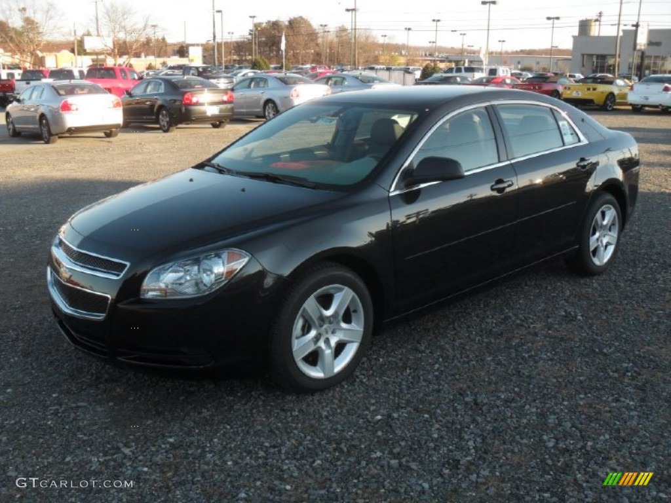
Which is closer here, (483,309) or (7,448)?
(7,448)

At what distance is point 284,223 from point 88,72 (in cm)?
2957

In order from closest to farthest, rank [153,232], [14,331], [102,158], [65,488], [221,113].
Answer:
[65,488] → [153,232] → [14,331] → [102,158] → [221,113]

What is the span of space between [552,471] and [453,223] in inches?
67.9

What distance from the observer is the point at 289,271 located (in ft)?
11.8

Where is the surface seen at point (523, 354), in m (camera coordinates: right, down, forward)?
(1.16, 0.64, 4.40)

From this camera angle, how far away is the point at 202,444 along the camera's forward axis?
3387mm

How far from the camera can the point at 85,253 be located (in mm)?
3734

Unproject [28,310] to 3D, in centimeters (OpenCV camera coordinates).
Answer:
(-222, 42, 515)

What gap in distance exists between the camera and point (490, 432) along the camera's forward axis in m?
3.48

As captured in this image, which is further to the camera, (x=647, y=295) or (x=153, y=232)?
(x=647, y=295)

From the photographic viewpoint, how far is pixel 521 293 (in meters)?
5.55

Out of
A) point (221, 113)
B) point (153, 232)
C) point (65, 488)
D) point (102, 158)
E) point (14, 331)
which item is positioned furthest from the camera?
point (221, 113)

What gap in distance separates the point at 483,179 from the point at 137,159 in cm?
1011

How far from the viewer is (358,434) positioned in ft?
11.4

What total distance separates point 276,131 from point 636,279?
125 inches

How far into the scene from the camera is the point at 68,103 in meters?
16.7

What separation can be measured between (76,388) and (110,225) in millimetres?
923

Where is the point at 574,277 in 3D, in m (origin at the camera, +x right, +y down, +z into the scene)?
(1.98, 0.21, 5.89)

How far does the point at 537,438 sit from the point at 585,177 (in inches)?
108

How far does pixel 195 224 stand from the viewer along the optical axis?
376cm

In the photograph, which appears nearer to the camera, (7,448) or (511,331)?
(7,448)

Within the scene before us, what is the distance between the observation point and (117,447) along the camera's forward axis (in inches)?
132
